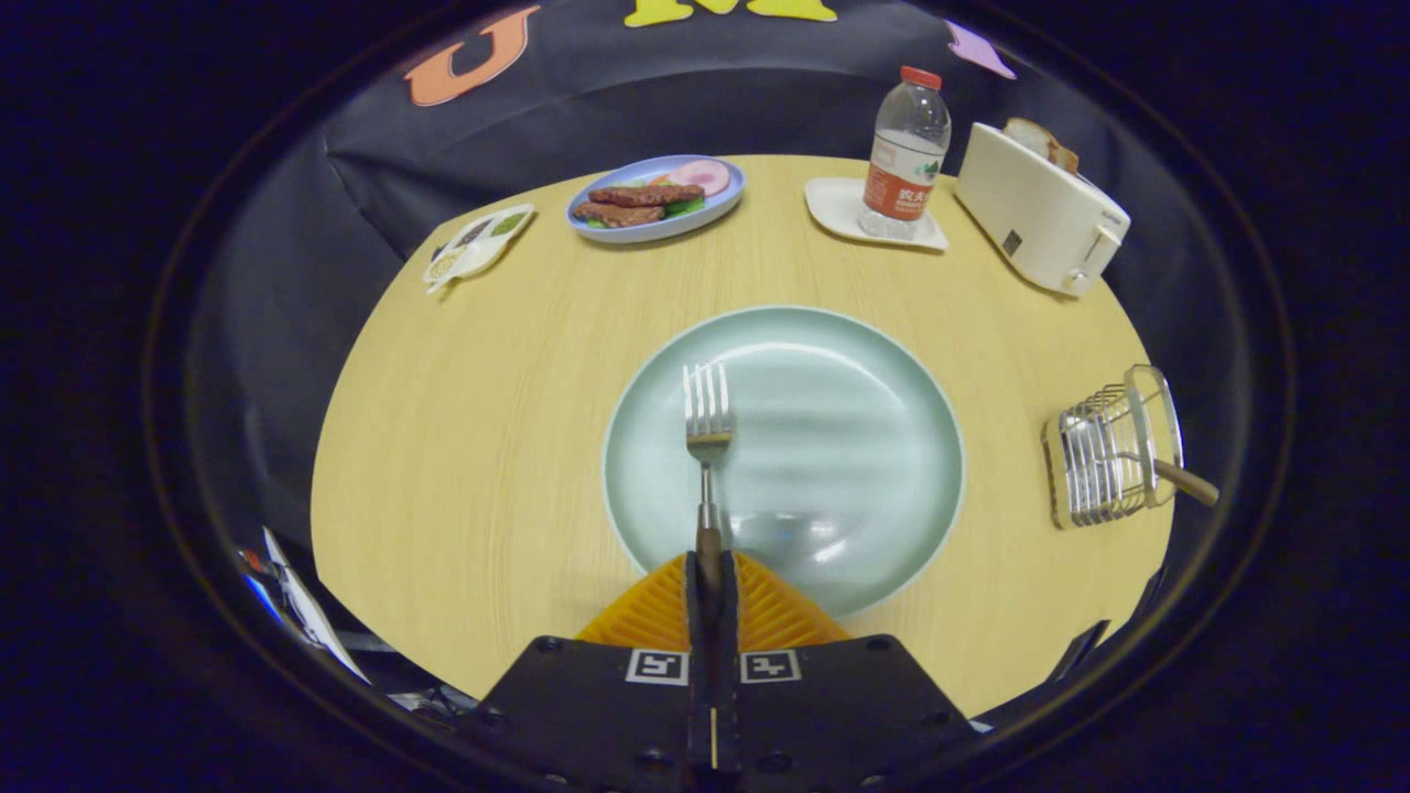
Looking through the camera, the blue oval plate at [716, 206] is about 288 millimetres away.
